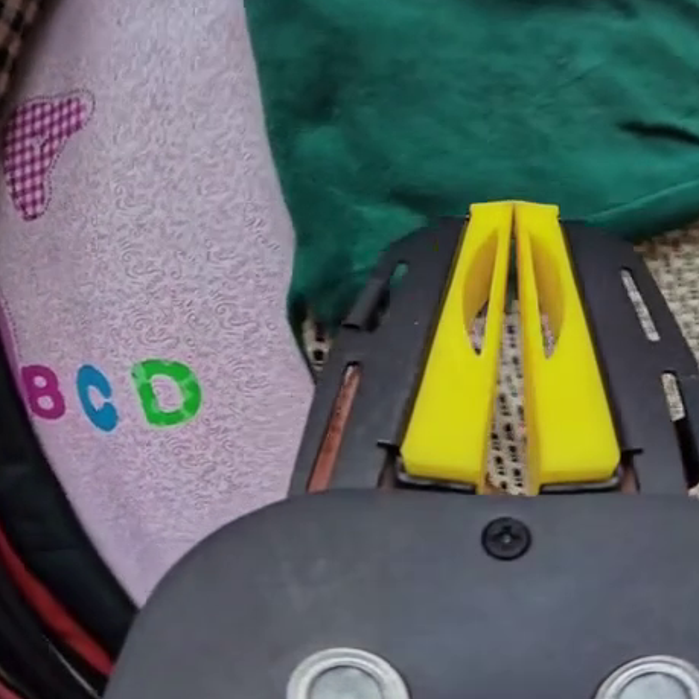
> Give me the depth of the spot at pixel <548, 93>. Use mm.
~206mm
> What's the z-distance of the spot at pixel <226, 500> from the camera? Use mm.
~296mm
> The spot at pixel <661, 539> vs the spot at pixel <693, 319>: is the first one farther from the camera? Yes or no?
no
